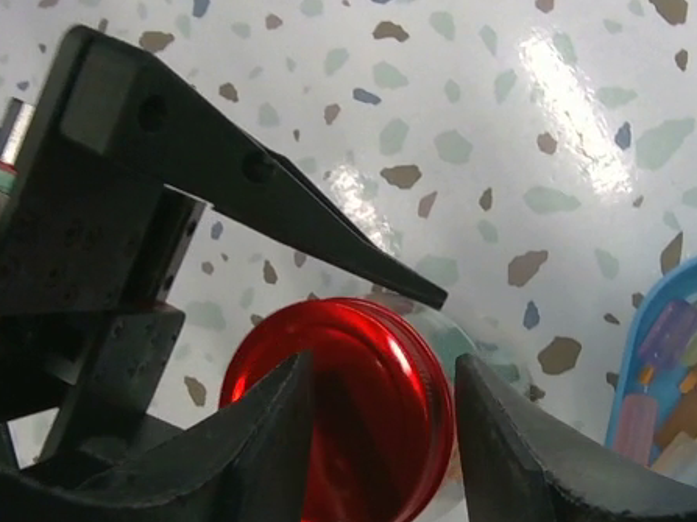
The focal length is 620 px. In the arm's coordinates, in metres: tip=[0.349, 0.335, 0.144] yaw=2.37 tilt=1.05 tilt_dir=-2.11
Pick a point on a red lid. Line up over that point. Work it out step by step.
Red lid: pixel (384, 416)
Going straight down, the gripper lands at: (382, 366)
Offset right in the picture ~ 0.001 m
Offset up in the picture ~ -0.012 m
Picture right, in the arm's axes = (cos(yaw), sin(yaw)) = (cos(2.37), sin(2.37)) = (-0.717, 0.697)
Picture up, in the arm's axes = (-sin(yaw), cos(yaw)) = (-0.697, -0.717)
Move = offset right * picture right + offset up * picture up = 0.001 * (-0.717, 0.697) + (-0.012) * (-0.697, -0.717) = (0.008, 0.009) m
Target = tip + move = (0.349, 0.335) + (0.008, 0.009) = (0.357, 0.344) m
Length of the move = sqrt(0.008**2 + 0.009**2) = 0.012 m
Lined up already (within 0.02 m)? 0.012 < 0.02, so yes
